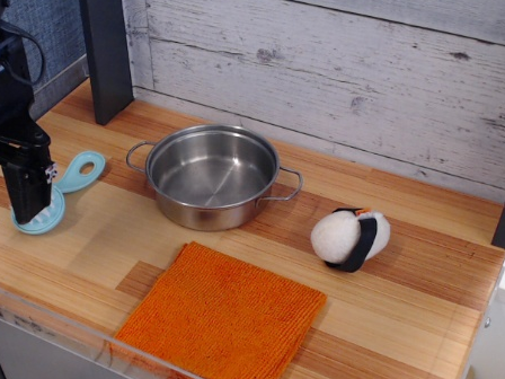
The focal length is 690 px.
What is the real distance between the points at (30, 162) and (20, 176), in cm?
1.0
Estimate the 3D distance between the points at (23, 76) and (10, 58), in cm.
1.6
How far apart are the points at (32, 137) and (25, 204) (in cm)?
4.6
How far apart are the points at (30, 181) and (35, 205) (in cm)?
3.1
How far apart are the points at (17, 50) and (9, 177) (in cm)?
7.5
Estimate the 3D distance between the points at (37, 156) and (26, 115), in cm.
3.0
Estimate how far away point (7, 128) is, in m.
0.405
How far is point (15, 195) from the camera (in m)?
0.420
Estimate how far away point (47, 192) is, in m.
0.442
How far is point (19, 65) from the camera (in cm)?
40.8
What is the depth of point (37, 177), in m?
0.413
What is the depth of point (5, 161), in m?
0.420
